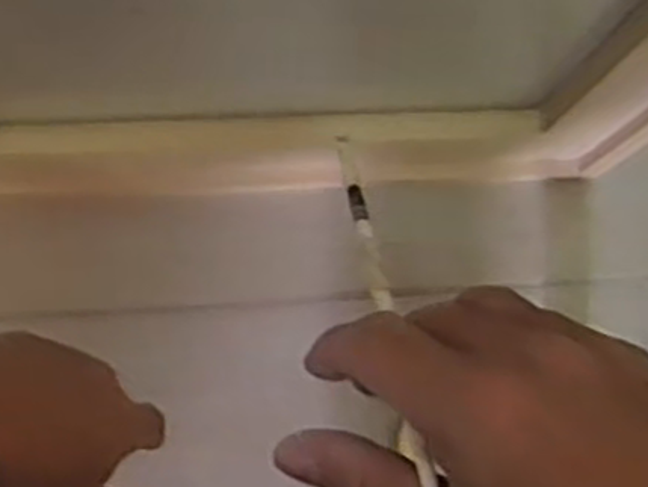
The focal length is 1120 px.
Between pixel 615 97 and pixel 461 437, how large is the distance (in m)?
0.46

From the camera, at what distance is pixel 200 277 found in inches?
33.57

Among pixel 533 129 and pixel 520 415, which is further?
pixel 533 129

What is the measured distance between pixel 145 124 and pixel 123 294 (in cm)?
13.0

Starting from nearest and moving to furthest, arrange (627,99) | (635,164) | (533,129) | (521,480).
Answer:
(521,480), (627,99), (533,129), (635,164)

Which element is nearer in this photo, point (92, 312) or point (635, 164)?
point (92, 312)

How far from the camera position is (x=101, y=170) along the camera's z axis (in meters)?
0.85

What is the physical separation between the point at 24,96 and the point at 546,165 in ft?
1.32

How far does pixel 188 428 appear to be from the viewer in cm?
83.9

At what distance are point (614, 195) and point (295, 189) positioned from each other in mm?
484

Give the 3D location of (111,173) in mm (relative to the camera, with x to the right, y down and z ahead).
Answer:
(-162, -53, 855)

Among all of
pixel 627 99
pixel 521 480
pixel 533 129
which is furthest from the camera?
pixel 533 129

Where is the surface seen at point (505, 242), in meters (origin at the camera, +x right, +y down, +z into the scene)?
(0.140, -0.001, 0.858)

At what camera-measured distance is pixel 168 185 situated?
0.85 metres

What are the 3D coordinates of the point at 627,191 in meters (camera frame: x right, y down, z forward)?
(0.322, -0.055, 1.182)

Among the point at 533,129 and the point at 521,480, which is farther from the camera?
the point at 533,129

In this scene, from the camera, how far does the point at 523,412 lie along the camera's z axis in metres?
0.30

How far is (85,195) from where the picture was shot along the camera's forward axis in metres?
0.85

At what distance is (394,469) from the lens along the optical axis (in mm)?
330

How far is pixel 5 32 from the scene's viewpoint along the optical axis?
2.699 feet

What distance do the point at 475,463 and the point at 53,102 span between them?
615 mm

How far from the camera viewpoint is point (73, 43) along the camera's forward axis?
2.756 feet

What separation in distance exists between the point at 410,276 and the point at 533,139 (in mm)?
155
